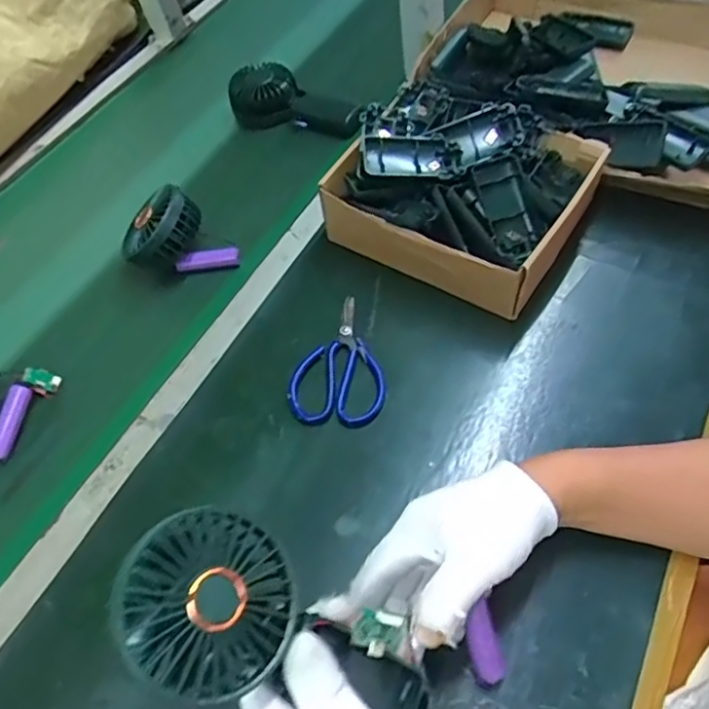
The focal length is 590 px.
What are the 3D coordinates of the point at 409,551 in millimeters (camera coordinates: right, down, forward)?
(34, 121, 366)

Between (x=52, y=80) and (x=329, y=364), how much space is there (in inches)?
23.60

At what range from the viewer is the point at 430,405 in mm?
493

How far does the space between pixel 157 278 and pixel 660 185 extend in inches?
19.97

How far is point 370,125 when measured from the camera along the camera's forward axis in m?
0.577

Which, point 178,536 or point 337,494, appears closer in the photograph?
point 178,536

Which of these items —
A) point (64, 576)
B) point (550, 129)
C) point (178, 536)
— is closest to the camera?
point (178, 536)

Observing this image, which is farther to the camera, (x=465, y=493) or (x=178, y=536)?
(x=465, y=493)

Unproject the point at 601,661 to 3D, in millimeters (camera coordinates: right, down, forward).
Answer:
(159, 197, 382)

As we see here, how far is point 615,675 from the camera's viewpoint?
1.242ft

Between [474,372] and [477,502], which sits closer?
[477,502]

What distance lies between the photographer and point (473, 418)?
1.582 ft

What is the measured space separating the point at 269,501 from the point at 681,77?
841mm

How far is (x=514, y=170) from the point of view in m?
0.533

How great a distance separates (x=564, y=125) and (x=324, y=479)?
0.427 metres

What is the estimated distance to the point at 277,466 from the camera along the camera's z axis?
474 mm

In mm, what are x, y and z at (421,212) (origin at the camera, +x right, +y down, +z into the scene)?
(60, -127, 531)

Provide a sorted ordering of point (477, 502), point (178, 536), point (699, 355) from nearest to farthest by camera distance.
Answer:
point (178, 536), point (477, 502), point (699, 355)

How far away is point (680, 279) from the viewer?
1.816ft

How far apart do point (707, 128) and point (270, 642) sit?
0.668 m

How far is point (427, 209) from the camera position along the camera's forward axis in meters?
0.529

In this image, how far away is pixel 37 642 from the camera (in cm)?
41.3

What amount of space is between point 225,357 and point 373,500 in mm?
197
